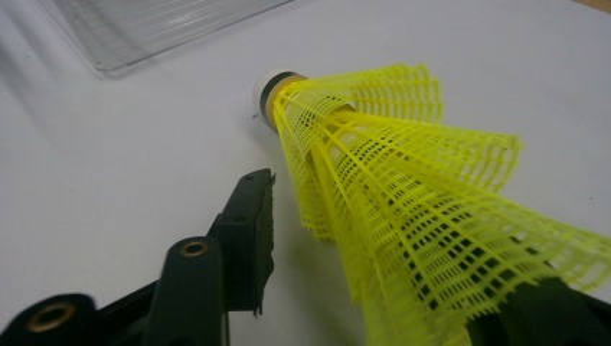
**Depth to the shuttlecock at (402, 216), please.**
7.4 cm.

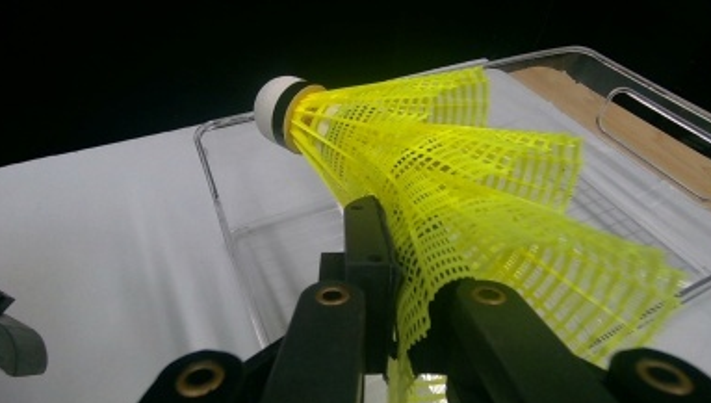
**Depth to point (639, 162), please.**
33.5 cm.

